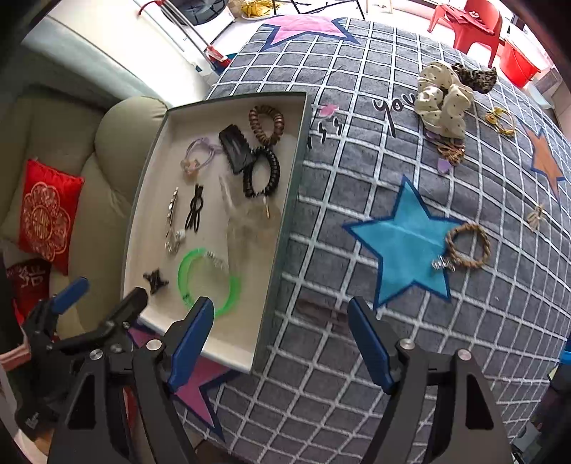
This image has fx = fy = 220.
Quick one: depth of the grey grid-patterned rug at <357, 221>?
Approx. 20.3 cm
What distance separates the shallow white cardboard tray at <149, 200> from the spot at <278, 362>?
Approx. 26.8 cm
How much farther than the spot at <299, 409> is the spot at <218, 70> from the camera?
Approx. 70.1 cm
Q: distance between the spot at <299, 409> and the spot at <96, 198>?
Approx. 69.0 cm
